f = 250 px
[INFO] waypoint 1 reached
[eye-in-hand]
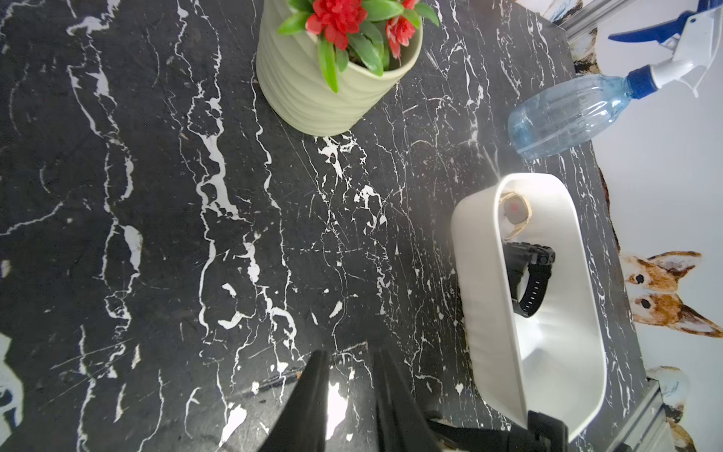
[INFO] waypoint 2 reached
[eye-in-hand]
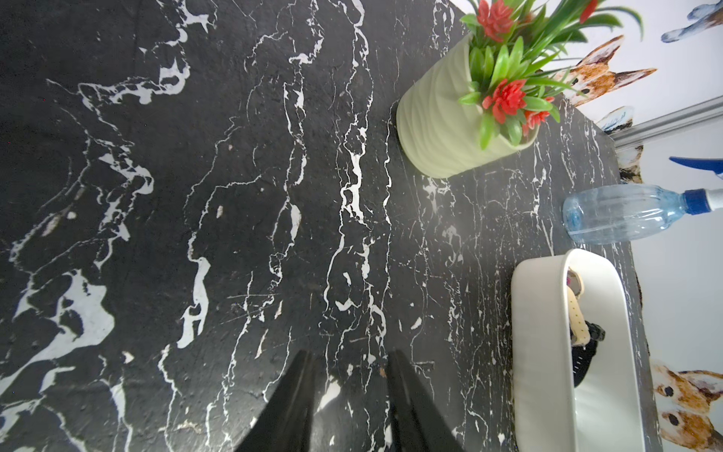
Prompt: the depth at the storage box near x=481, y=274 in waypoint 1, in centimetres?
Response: 24.8

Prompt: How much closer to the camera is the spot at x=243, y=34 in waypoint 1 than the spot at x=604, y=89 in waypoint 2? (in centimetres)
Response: 30.0

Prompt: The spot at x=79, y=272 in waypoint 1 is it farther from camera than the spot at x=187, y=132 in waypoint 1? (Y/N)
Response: N

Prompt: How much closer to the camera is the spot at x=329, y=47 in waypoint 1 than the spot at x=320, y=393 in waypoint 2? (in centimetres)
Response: 5.8

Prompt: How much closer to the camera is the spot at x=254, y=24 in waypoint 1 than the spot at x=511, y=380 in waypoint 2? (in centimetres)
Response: 7.9

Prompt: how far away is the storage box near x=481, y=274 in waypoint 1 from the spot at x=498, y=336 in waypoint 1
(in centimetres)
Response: 5.4

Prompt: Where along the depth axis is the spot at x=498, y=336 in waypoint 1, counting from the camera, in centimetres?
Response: 23.4

